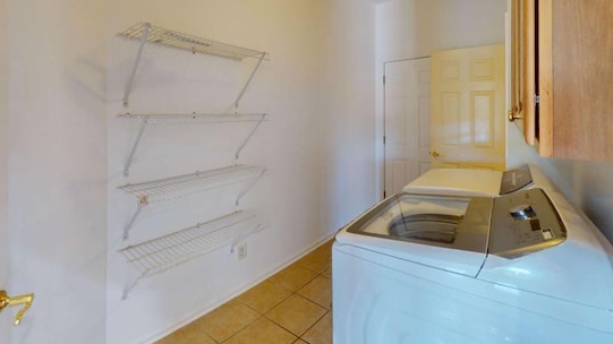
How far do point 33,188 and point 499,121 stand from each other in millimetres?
3757

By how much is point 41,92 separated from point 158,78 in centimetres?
60

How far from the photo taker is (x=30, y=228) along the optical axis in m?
1.17

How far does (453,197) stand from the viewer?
1.47 m

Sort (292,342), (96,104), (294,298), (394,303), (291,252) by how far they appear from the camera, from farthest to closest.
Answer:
(291,252), (294,298), (292,342), (96,104), (394,303)

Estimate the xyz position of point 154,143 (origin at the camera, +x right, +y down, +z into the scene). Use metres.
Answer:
(-0.86, -0.16, 1.71)

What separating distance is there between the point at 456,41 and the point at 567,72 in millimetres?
3432

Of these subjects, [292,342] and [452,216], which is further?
[292,342]

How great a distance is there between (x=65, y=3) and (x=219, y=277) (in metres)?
1.74

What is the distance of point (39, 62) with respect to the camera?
118 centimetres

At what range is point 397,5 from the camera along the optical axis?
385 cm

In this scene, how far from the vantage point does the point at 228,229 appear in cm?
216

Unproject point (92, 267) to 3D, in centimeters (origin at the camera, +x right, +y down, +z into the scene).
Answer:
(-103, 46, 147)

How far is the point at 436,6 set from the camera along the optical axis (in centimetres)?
355

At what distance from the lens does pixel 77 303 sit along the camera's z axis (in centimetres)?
140

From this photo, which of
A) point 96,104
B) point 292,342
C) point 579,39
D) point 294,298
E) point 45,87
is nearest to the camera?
point 579,39

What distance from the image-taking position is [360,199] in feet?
12.8

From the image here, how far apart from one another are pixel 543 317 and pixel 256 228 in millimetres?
1927

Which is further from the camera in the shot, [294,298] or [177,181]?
[294,298]

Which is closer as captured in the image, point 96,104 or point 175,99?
point 96,104

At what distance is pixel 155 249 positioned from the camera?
1.73 meters

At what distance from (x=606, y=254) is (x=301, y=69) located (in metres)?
2.54

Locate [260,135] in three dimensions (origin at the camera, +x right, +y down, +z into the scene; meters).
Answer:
(-0.37, -0.29, 2.39)
